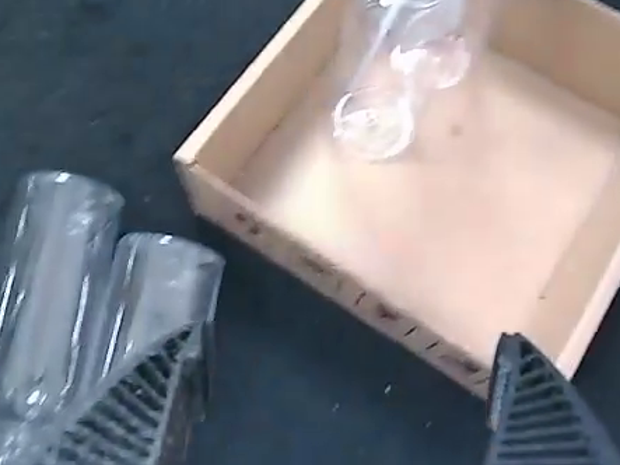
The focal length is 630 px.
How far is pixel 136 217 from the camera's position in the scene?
27.3cm

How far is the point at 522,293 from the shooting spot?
0.888 feet

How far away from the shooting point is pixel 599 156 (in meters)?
0.293

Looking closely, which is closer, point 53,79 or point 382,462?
point 382,462

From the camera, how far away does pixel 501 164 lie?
29.0 centimetres

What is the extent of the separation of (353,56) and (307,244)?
0.111 meters

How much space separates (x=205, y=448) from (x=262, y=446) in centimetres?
2.2

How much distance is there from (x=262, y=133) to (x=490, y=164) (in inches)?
4.05

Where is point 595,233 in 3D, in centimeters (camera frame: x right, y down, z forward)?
(11.0, 0.0, 25.2)

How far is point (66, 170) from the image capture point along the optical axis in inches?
10.91

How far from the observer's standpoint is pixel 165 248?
0.238 m

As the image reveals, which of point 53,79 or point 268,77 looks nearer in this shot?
point 268,77

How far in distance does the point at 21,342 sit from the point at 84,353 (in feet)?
0.075

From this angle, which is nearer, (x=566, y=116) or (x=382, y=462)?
(x=382, y=462)

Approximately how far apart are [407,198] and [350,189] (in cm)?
2.5

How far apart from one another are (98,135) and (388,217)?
137 millimetres

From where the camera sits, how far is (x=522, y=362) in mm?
124

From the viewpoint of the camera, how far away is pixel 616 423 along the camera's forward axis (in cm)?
25.6

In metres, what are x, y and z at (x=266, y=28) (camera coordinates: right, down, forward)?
(-0.022, -0.101, 0.315)

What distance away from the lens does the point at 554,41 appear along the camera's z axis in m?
0.290

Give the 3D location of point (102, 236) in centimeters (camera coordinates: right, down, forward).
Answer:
(-8.1, 0.1, 24.4)
